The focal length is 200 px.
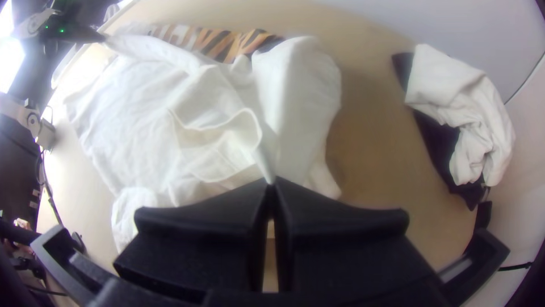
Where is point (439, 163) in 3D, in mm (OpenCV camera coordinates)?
(252, 50, 213)

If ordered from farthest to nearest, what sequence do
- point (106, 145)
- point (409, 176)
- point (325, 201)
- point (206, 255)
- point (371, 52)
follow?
1. point (371, 52)
2. point (106, 145)
3. point (409, 176)
4. point (325, 201)
5. point (206, 255)

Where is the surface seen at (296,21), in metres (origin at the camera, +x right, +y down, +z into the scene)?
(0.050, -0.229, 0.365)

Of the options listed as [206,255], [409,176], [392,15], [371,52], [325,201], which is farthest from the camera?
[392,15]

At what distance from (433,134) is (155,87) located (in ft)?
1.547

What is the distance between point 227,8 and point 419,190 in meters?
0.540

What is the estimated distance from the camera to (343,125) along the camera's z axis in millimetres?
254

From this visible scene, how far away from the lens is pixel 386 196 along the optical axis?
0.208 m

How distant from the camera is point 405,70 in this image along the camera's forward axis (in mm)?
279

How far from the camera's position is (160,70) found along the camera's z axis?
31.1 centimetres

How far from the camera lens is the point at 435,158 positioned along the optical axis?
0.218 meters

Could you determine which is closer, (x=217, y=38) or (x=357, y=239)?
(x=357, y=239)

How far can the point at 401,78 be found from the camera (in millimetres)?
285

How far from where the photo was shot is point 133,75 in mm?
318

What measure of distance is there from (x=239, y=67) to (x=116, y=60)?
1.290 feet

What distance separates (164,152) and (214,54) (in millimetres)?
175

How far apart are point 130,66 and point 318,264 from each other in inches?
18.72

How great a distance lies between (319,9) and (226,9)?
0.228 meters

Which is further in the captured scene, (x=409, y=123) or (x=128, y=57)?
(x=128, y=57)

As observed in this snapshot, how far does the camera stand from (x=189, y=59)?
0.280 m

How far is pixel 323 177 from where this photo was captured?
0.632ft

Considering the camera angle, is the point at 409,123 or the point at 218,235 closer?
the point at 218,235

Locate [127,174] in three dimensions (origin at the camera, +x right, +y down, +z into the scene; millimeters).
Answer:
(-220, 66, 229)
